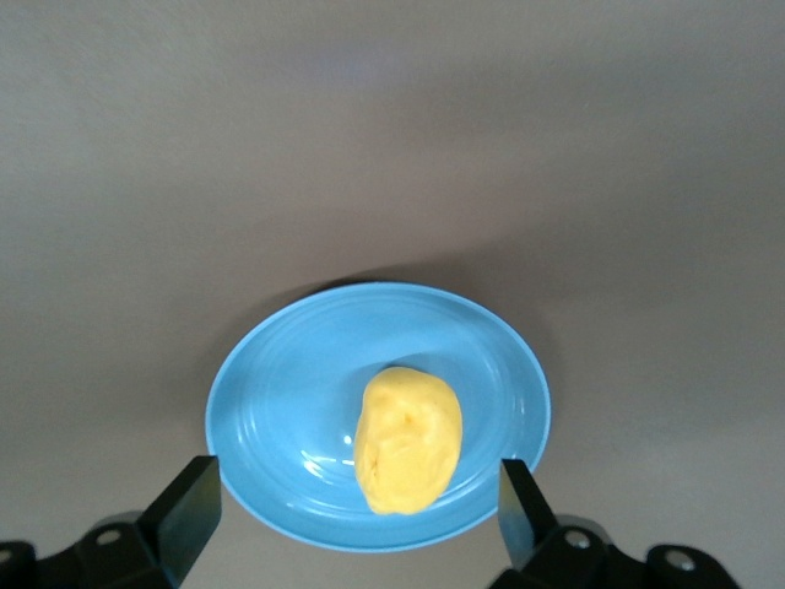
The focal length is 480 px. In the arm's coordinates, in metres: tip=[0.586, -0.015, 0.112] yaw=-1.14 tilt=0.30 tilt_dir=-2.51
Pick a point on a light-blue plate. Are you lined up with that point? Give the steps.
Light-blue plate: at (285, 404)
Where the gripper would land: (361, 325)
Error right in the image: about -0.047 m
Error up in the image: about -0.052 m
Image right, in the arm's axes = (cos(yaw), sin(yaw)) = (cos(-1.14), sin(-1.14)) = (0.418, -0.909)
Image up, in the arm's axes = (-sin(yaw), cos(yaw)) = (0.909, 0.418)
Move = error right * image right + error up * image up = -0.047 * (0.418, -0.909) + (-0.052) * (0.909, 0.418) = (-0.067, 0.021) m
Goal = tip + move = (0.586, -0.015) + (-0.067, 0.021) = (0.519, 0.006) m
Length of the move = sqrt((-0.067)^2 + 0.021^2) = 0.070 m
Lined up (within 0.02 m)? 0.070 >= 0.02, so no
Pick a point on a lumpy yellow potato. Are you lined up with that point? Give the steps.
Lumpy yellow potato: at (410, 428)
Where the gripper would land: (361, 325)
Error right in the image: about 0.024 m
Error up in the image: about -0.043 m
Image right, in the arm's axes = (cos(yaw), sin(yaw)) = (cos(-1.14), sin(-1.14)) = (0.418, -0.909)
Image up, in the arm's axes = (-sin(yaw), cos(yaw)) = (0.909, 0.418)
Move = error right * image right + error up * image up = 0.024 * (0.418, -0.909) + (-0.043) * (0.909, 0.418) = (-0.029, -0.040) m
Goal = tip + move = (0.586, -0.015) + (-0.029, -0.040) = (0.557, -0.055) m
Length of the move = sqrt((-0.029)^2 + (-0.040)^2) = 0.049 m
Lined up (within 0.02 m)? 0.049 >= 0.02, so no
